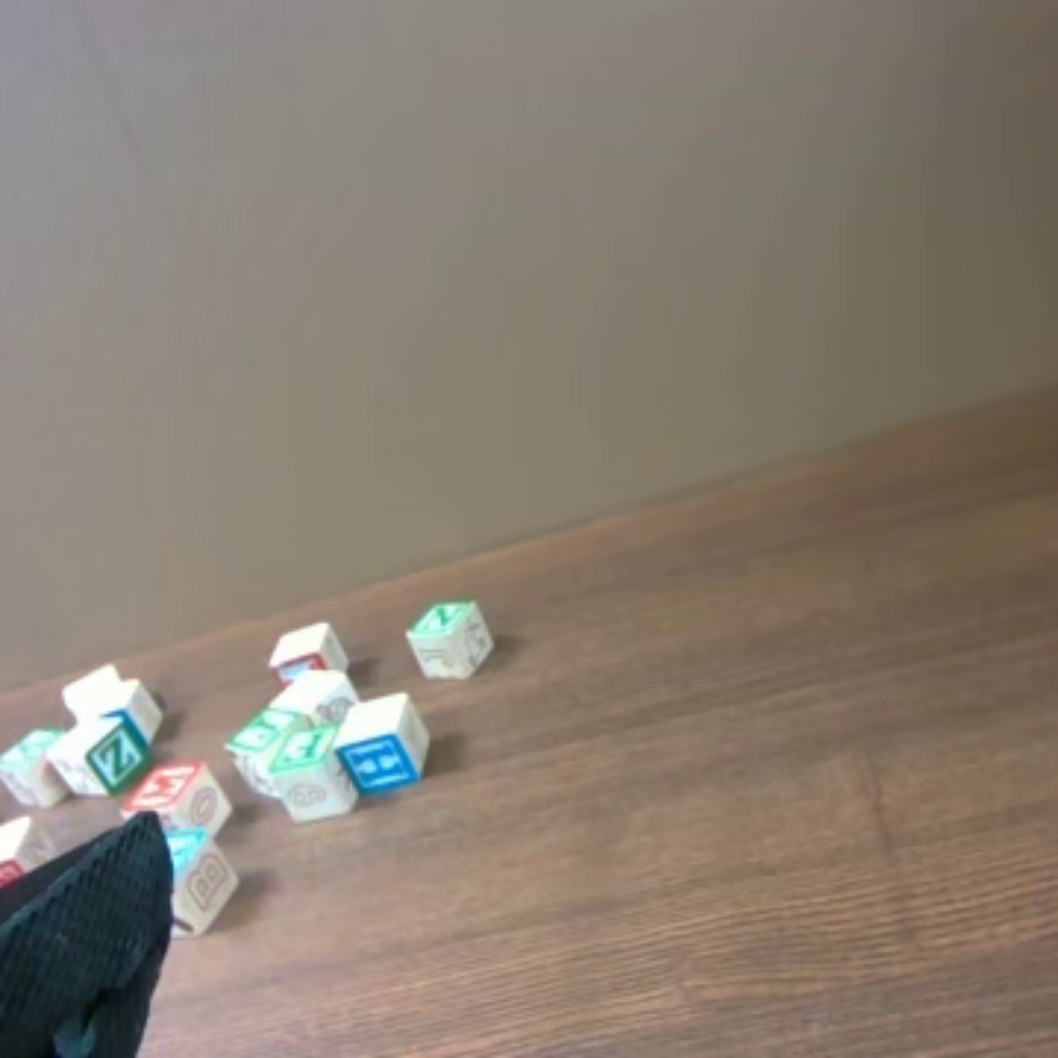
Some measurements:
- the blue-faced cube real width: 41 mm.
- the blue-faced cube depth: 429 mm.
